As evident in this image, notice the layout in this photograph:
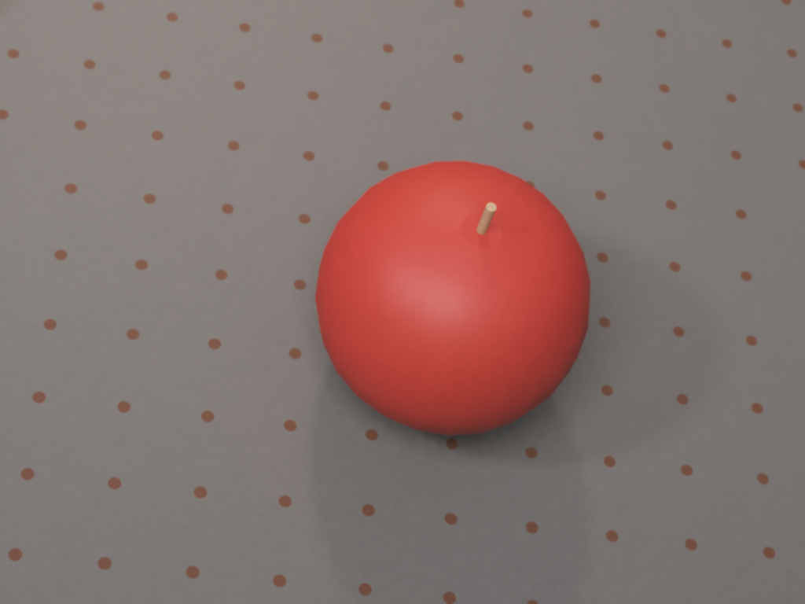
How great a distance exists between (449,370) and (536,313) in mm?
25

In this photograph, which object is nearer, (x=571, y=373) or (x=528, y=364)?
(x=528, y=364)

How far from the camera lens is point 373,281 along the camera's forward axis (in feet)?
1.40

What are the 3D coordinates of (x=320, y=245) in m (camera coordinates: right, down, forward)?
(-0.023, -0.016, 0.492)

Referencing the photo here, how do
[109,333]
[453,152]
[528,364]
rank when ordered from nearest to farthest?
[528,364]
[109,333]
[453,152]

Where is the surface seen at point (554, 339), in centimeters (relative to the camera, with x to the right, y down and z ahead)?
(3.7, 0.9, 43.0)

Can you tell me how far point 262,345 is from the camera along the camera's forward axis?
0.47 metres

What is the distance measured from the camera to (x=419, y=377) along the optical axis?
0.43m

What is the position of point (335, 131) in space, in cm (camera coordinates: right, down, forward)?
(-1.9, -4.9, 51.3)

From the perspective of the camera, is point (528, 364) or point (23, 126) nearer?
point (528, 364)

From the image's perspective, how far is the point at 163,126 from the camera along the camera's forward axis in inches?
19.78

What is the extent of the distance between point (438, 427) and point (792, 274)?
13.6 cm

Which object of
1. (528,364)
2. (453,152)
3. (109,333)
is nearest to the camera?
(528,364)

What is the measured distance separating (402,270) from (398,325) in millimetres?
13

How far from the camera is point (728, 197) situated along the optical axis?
20.79 inches

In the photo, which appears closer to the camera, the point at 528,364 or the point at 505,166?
the point at 528,364

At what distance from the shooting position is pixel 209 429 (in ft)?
1.50

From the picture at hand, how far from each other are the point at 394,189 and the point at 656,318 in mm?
102

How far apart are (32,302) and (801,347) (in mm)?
214

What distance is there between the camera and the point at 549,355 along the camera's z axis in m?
0.43

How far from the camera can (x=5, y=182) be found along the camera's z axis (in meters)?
0.48

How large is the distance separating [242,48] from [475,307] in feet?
0.47

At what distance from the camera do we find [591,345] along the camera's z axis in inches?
19.39
